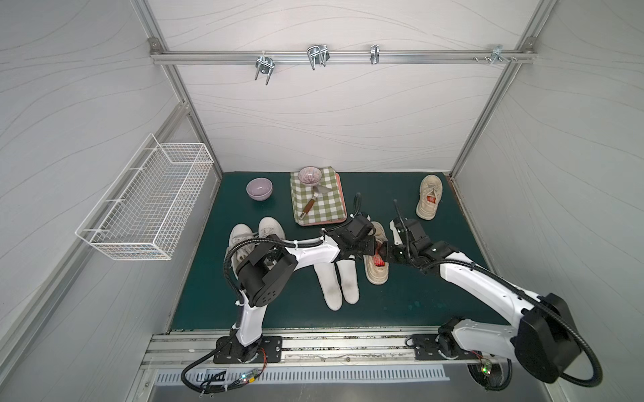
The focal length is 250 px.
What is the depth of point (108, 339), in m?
0.63
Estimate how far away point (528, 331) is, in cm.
41.3
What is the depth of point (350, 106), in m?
0.99
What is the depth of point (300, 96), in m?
0.95
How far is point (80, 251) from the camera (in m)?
0.53
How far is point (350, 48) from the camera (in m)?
0.82
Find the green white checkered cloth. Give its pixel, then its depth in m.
(328, 206), 1.105 m
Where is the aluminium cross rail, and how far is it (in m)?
(156, 57), 0.785 m
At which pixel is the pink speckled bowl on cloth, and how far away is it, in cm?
(308, 175), 119.2 cm
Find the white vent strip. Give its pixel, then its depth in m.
(281, 375), 0.714 m
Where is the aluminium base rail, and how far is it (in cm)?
(301, 347), 76.6 cm
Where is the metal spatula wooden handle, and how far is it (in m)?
(318, 189), 1.183 m
